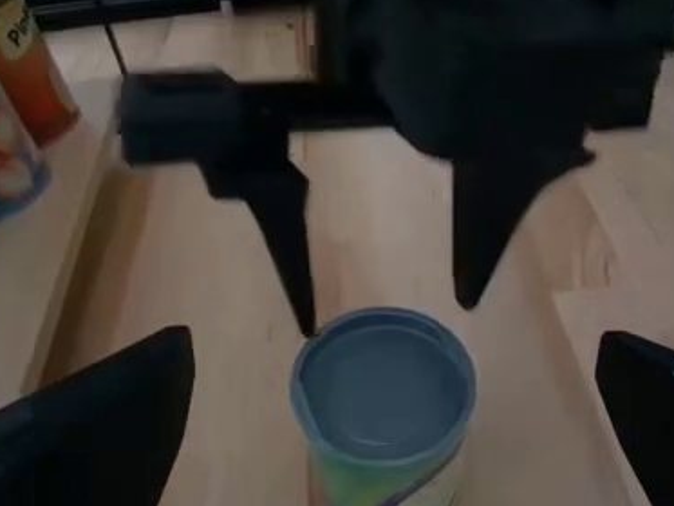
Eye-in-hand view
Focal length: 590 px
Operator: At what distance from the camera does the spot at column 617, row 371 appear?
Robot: 0.101 m
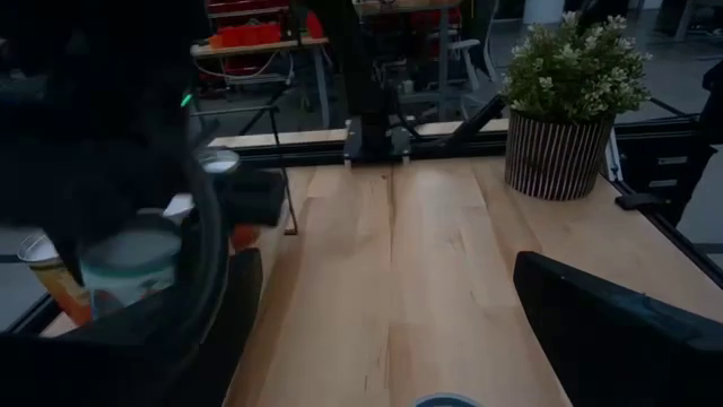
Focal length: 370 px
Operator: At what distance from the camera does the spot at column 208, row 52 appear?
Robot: 3.160 m
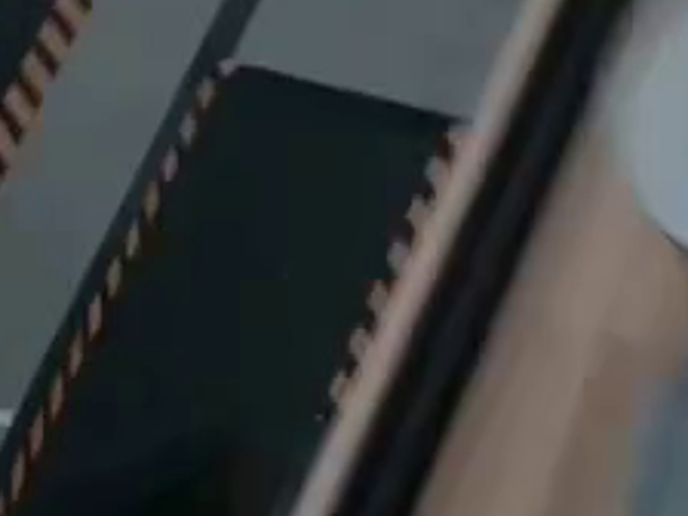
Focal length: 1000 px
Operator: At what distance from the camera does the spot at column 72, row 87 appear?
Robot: 1.627 m
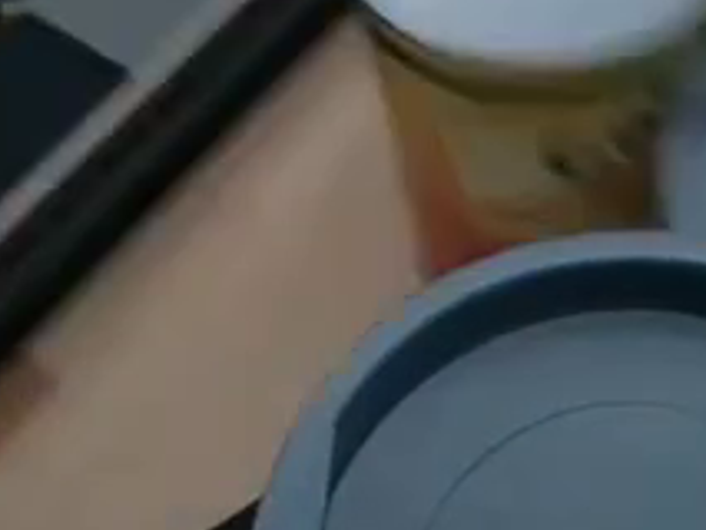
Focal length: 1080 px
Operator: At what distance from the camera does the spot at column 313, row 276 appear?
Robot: 0.264 m
